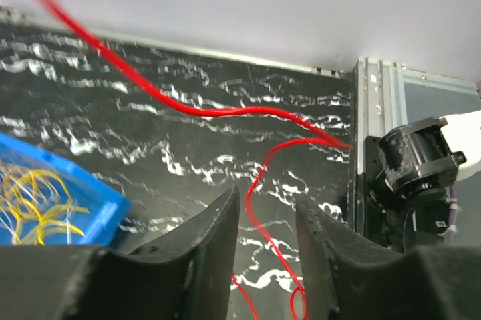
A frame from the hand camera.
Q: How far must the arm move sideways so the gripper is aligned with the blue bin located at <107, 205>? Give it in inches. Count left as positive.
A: +7.5
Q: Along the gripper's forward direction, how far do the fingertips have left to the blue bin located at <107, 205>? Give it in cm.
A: 9.6
